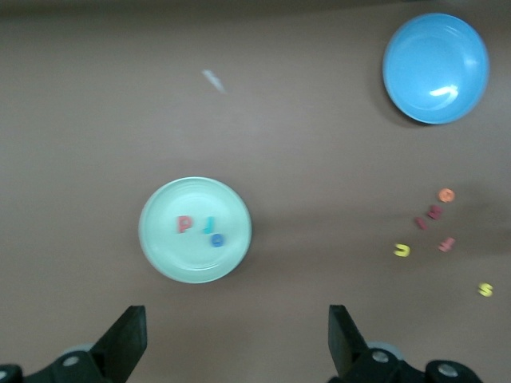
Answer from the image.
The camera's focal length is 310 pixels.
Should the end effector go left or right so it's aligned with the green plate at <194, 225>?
That's left.
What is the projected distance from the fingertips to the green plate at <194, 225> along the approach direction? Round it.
Looks like 41 centimeters.
